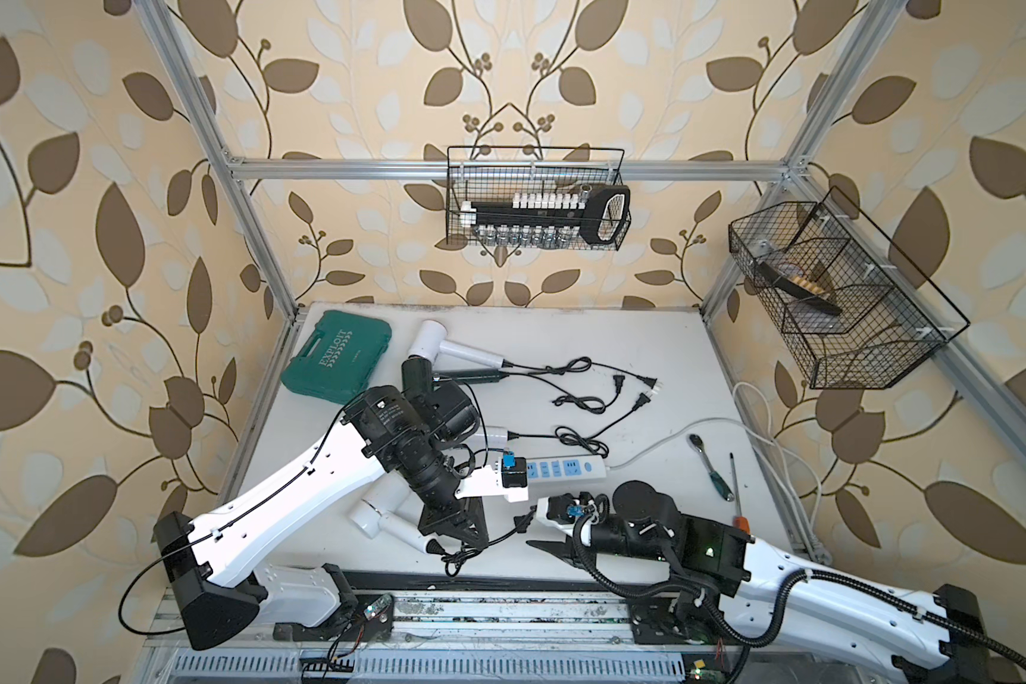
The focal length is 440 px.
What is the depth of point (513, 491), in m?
0.542
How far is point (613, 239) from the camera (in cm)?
90.5
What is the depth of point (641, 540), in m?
0.560
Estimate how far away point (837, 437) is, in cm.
84.0
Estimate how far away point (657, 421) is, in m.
1.002
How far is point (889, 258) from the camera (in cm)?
72.5
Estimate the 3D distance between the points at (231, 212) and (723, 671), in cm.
130.2
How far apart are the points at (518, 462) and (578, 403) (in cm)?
52.2
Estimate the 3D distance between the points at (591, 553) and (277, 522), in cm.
43.8
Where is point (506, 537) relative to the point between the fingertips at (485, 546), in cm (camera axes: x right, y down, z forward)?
2.8, -0.8, 0.7
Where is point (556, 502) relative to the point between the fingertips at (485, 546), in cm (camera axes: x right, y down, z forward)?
9.4, -6.3, -0.9
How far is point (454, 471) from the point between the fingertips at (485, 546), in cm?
12.1
